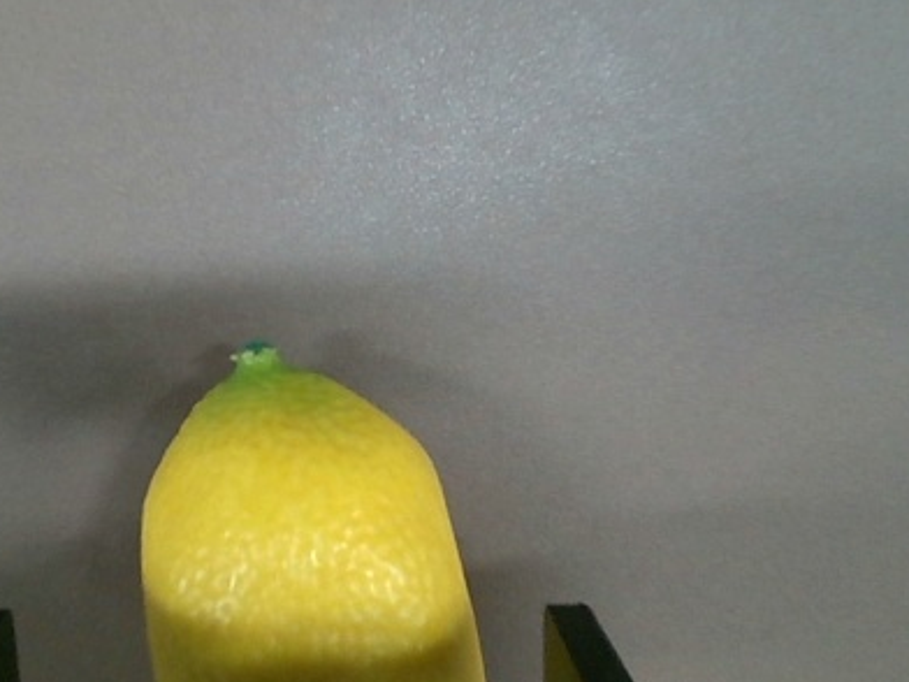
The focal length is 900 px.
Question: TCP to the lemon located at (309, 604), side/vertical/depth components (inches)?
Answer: 0.2 inches right, 0.6 inches up, 1.0 inches back

